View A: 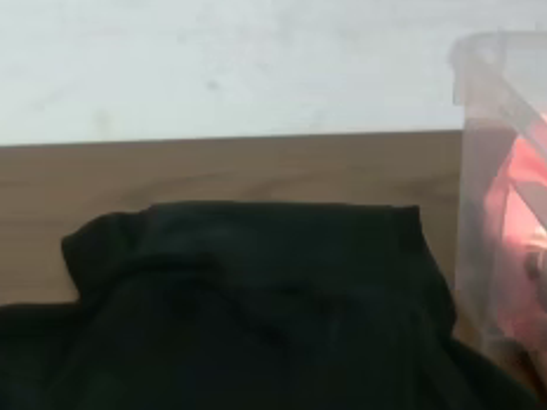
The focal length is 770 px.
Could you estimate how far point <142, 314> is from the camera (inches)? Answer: 13 inches
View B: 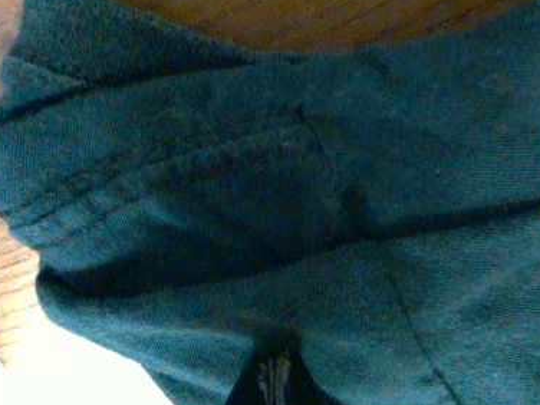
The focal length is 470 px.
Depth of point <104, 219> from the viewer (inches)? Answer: 4 inches
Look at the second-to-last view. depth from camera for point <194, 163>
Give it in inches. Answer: 23 inches
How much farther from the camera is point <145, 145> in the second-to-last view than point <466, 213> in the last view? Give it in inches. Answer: 20 inches
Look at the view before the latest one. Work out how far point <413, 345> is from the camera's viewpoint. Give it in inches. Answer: 13 inches
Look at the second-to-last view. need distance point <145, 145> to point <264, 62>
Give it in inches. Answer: 4 inches
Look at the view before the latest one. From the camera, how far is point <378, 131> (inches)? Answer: 25 inches
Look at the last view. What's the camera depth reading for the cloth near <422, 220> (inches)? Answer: 4 inches
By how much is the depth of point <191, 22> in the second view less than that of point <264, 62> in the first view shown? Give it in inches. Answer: 20 inches
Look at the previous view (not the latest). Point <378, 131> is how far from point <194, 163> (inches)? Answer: 6 inches
